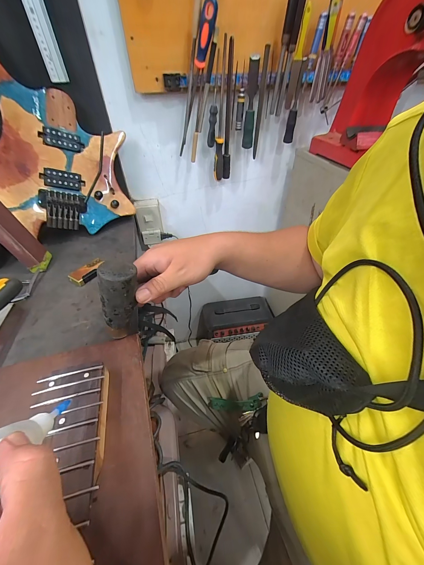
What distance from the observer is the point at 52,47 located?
0.477 m

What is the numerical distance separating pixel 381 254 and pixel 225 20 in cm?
58.7

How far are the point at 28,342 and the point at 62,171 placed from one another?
373 millimetres

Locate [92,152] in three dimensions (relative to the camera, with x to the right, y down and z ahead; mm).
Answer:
(-278, -301, 542)

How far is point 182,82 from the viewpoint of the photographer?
0.530 metres

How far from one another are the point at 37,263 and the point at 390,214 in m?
0.554

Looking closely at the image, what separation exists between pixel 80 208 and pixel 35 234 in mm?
106

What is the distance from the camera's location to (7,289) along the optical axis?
33.9cm

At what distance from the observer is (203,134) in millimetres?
622

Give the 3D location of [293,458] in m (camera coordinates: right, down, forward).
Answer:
(0.101, 0.218, 0.290)

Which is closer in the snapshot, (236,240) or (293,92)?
(236,240)

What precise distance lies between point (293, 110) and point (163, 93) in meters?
0.334

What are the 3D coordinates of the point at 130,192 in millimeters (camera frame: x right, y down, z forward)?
(-248, -275, 711)

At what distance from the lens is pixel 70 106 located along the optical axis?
1.737 feet

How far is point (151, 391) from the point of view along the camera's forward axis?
62.9 cm

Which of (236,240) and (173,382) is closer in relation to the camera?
(236,240)

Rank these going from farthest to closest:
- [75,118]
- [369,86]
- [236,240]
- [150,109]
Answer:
[150,109] → [75,118] → [369,86] → [236,240]

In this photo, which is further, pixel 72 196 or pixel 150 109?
pixel 150 109

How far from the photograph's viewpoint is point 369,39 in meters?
0.489

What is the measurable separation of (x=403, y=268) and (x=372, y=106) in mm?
521

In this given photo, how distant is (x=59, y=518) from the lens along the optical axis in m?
0.118

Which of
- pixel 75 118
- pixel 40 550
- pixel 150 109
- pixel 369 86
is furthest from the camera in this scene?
pixel 150 109

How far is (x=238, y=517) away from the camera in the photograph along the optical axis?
0.732 meters
